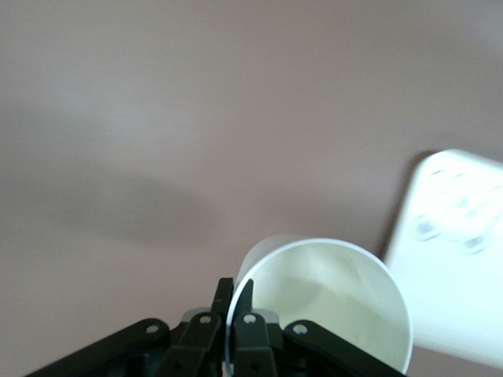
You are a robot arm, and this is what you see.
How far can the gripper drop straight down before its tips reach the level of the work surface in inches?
Roughly 7.1in
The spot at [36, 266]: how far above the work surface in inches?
Roughly 0.0in
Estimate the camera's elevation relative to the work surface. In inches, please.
Roughly 13.3in
